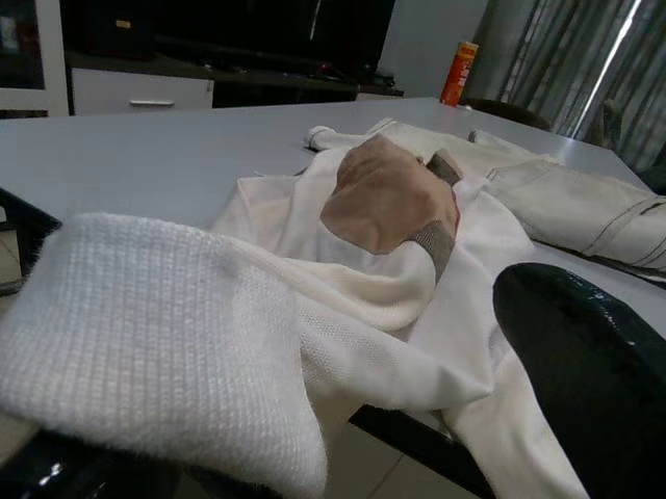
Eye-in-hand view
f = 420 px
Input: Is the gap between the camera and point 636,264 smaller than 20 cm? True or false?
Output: false
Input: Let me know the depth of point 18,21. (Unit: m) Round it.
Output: 1.07 m
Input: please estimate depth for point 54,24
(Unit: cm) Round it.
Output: 111 cm
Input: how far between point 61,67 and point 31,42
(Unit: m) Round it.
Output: 0.08 m
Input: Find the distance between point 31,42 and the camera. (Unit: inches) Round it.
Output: 43 in
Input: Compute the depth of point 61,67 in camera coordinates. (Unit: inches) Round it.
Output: 46 in
